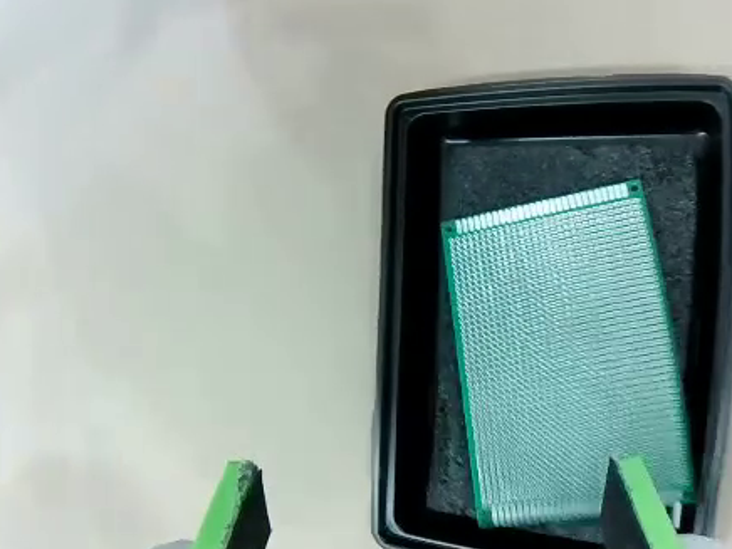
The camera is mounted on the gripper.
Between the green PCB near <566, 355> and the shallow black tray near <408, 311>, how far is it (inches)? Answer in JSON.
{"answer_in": 2.5}
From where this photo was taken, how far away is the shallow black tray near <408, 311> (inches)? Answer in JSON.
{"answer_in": 9.5}
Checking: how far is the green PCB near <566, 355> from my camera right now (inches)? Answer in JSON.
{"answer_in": 8.5}
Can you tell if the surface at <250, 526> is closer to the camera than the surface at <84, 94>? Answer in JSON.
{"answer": true}
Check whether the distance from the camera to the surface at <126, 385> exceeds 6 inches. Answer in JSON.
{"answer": true}
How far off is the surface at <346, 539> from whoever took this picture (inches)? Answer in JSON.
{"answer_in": 11.0}
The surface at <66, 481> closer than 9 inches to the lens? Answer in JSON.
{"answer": false}
